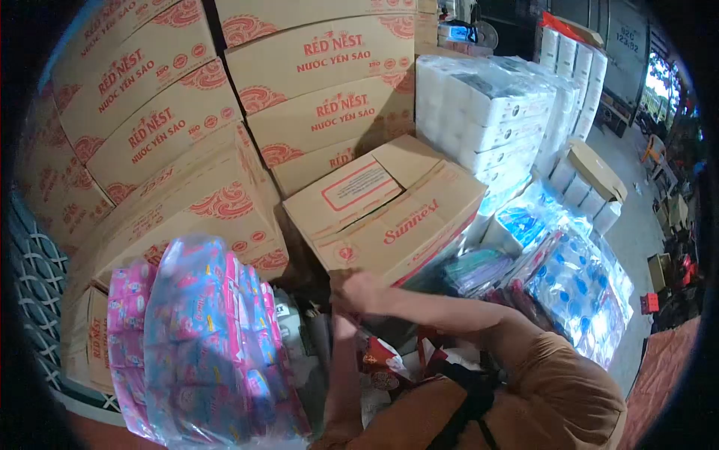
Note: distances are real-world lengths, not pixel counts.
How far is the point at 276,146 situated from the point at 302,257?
398 mm

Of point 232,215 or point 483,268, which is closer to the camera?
point 232,215

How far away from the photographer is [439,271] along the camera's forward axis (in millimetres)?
765

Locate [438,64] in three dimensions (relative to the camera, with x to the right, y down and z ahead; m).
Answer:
(0.250, -0.527, 0.600)

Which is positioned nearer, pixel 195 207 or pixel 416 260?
pixel 195 207

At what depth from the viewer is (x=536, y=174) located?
2.891 ft

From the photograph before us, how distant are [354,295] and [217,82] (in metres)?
0.64

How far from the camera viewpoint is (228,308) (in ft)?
1.06

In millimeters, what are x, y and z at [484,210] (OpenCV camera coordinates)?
(469, -49, 800)

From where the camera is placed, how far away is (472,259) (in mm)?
772

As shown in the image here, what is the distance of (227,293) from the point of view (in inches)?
13.65

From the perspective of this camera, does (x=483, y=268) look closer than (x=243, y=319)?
No

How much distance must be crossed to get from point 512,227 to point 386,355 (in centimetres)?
62.7

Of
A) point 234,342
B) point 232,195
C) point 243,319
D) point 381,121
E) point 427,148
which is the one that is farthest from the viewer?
point 381,121

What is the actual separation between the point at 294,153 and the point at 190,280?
56.8 centimetres

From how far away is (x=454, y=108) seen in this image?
56.6 centimetres

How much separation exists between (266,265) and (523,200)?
0.96 metres

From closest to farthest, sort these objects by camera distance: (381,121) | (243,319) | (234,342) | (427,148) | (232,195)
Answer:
1. (234,342)
2. (243,319)
3. (232,195)
4. (427,148)
5. (381,121)

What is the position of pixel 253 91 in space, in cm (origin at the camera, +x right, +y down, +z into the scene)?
(-31.1, -37.4, 52.2)

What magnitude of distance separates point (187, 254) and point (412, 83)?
2.738 ft

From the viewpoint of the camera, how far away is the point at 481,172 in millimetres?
660

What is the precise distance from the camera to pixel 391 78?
660 mm

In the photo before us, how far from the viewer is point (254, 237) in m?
0.52
